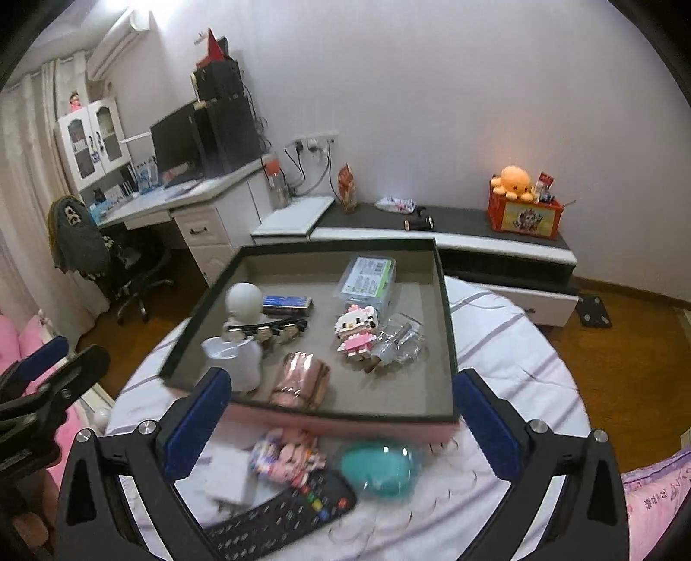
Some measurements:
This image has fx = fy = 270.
Estimate the distance that separates the spot at (137, 244) and the spot at (462, 190). Report lengths in millimetres. A rough figure will do.
In the real scene, the spot at (137, 244) and the spot at (462, 190) are separated by 2022 millimeters, point to point.
how far away is the spot at (137, 244) from the camera in this shot
Report lengths in millimetres. A rough figure will do.
The image puts the spot at (137, 244) at a depth of 1420 millimeters.
Which is nearest the camera out of the spot at (262, 487) and the spot at (318, 313)?
In this photo, of the spot at (262, 487) and the spot at (318, 313), the one closer to the camera is the spot at (262, 487).
Work out how far the spot at (383, 400) is from the spot at (262, 487). Report lengths in millimetres. A rough figure will do.
distance from the spot at (383, 400) to the spot at (262, 487) is roughly 138 millimeters
Is it more than 330 millimeters from the camera to the spot at (383, 400)? (yes/no)
no
